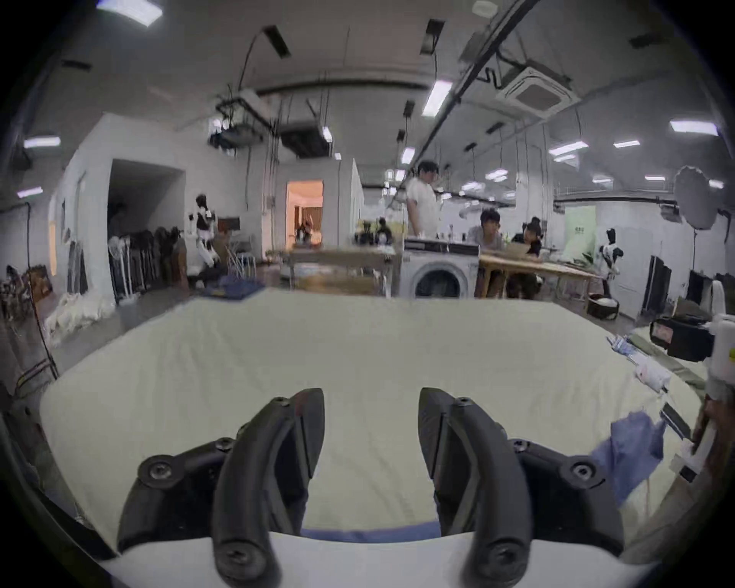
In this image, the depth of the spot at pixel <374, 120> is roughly 631.5 cm.
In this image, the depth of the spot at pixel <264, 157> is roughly 480.4 cm.
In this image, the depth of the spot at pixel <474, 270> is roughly 148.0 cm.
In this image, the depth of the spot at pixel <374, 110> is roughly 563.0 cm.
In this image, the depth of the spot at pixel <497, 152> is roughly 594.3 cm.
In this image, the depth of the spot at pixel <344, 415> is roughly 32.6 cm.
